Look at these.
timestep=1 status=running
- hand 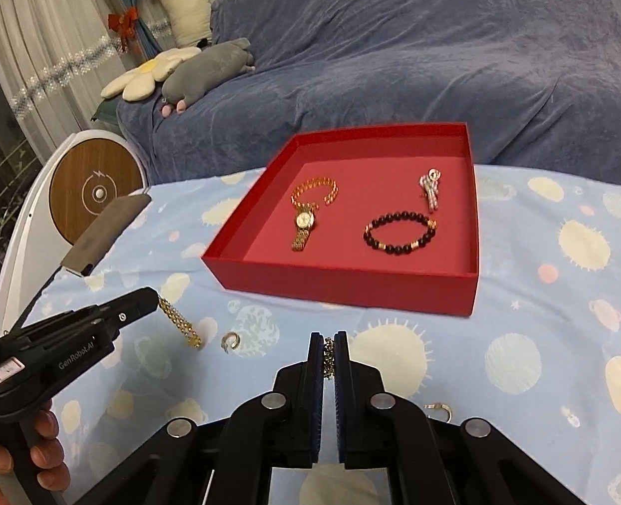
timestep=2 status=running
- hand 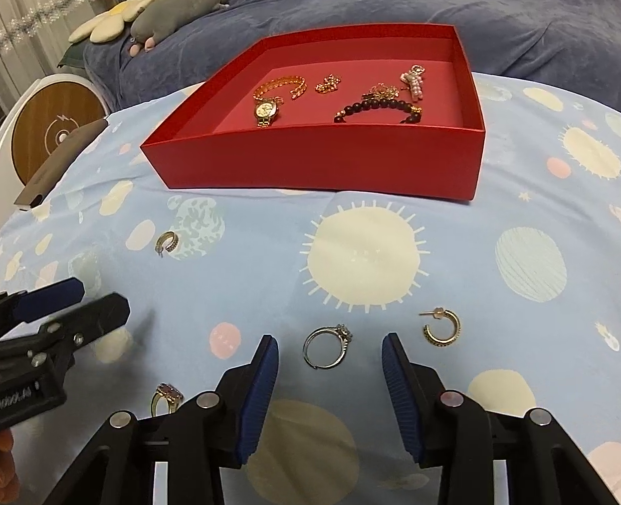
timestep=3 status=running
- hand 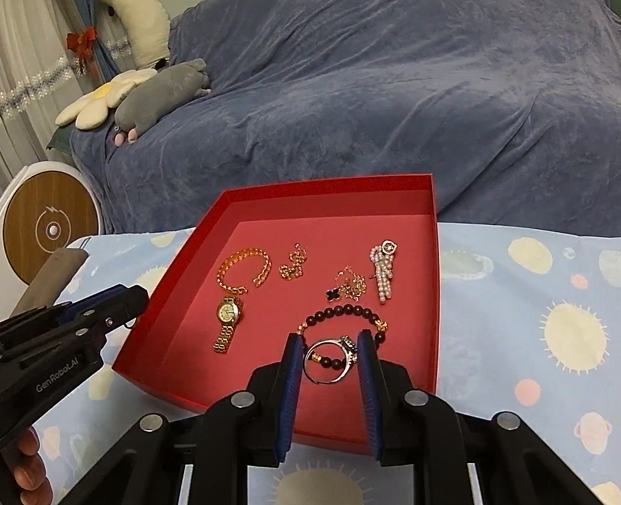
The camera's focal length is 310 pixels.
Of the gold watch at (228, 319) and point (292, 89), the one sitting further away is point (292, 89).
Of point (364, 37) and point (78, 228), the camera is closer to point (364, 37).
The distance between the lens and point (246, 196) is 353 mm.
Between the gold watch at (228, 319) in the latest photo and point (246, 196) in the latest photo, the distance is 155 mm.
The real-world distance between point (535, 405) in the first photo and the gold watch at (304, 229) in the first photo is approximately 274 mm.
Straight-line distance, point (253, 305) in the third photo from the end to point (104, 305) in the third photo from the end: 139 mm.
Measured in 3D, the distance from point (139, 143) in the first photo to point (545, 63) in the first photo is 1501 mm.
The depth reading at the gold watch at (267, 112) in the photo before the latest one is 259 mm.
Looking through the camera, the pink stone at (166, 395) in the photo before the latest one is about 138 mm away.
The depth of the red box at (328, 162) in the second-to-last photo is 172 mm.
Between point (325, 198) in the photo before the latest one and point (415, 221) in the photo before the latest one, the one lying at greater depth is point (325, 198) in the photo before the latest one.
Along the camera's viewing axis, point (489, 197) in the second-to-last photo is 164 mm out.
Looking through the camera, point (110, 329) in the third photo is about 142 mm away.
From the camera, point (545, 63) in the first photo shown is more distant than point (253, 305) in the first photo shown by 268 mm.
